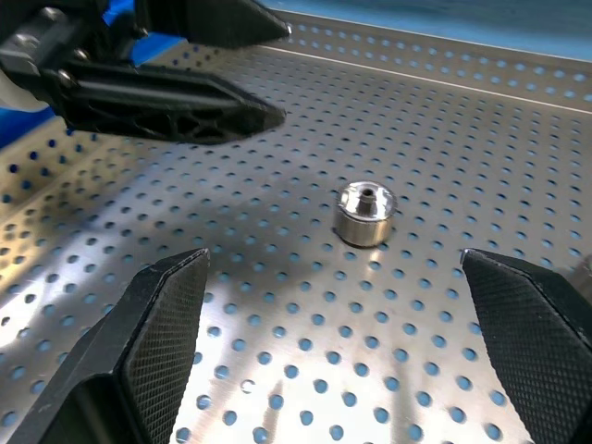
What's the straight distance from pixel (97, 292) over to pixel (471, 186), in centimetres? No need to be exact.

Approximately 29 centimetres.

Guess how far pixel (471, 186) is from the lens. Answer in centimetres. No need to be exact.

Somewhere near 30 centimetres.

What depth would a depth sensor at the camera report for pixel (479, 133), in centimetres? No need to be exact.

I'd say 35 centimetres.

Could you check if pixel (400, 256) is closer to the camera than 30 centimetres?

yes

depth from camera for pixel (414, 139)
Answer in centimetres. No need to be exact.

35 centimetres, roughly.

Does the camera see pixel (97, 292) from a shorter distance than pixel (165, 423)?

no

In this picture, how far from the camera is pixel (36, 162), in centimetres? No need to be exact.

Close to 30 centimetres.

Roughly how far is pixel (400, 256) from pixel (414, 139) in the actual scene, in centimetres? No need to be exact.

Close to 15 centimetres.

